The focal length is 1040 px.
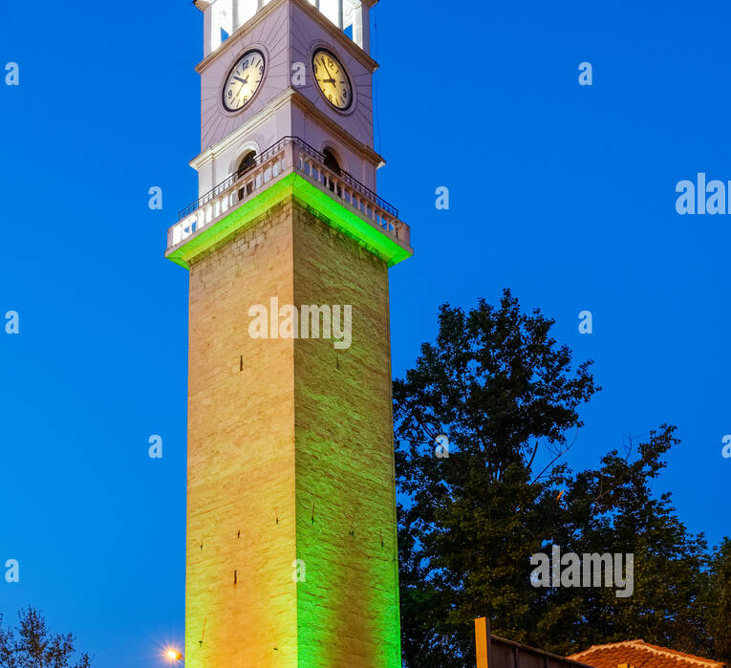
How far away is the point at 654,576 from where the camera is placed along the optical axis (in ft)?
109

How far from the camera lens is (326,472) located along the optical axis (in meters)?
29.9

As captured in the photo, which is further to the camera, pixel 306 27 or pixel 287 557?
pixel 306 27

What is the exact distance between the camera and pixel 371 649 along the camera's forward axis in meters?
29.7

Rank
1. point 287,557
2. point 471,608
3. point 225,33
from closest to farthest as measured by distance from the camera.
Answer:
point 287,557 → point 471,608 → point 225,33

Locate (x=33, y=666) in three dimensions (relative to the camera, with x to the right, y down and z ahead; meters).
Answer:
(-10.70, 10.73, 32.52)

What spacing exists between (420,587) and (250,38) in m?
20.5

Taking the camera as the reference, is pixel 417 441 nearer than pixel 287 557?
No

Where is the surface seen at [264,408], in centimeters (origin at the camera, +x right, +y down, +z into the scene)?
(-297, 218, 3010)

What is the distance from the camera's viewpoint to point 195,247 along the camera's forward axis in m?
34.6

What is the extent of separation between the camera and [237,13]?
126 feet

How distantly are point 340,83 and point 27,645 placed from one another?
22.0 metres

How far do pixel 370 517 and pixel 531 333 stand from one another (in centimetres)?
1282

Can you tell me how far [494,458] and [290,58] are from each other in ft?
54.7

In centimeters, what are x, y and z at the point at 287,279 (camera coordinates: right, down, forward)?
(-236, -164, 3108)

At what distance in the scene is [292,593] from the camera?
2736 cm

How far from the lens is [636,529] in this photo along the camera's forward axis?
3722 centimetres

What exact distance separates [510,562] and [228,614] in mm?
9871

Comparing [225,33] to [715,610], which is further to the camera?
[225,33]

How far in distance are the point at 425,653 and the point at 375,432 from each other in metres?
9.07

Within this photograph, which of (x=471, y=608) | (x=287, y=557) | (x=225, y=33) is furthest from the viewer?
(x=225, y=33)

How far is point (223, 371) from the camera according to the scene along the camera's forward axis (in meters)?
32.0

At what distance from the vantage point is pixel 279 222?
32059mm
